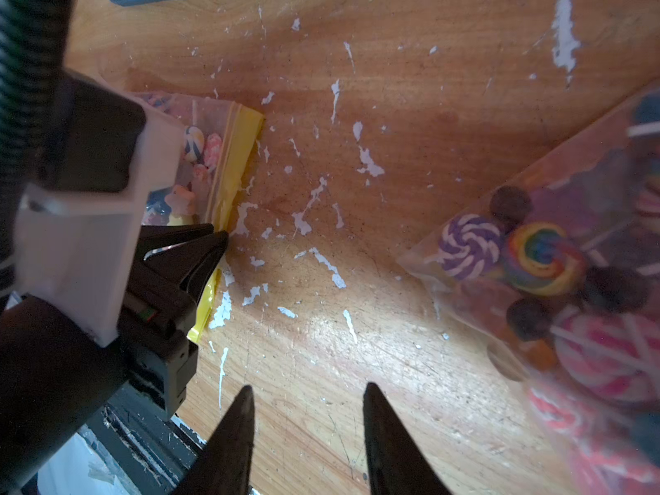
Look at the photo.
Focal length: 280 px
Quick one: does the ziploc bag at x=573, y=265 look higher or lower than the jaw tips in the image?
higher

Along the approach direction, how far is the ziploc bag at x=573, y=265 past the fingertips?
approximately 2.1 centimetres

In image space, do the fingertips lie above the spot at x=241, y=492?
yes

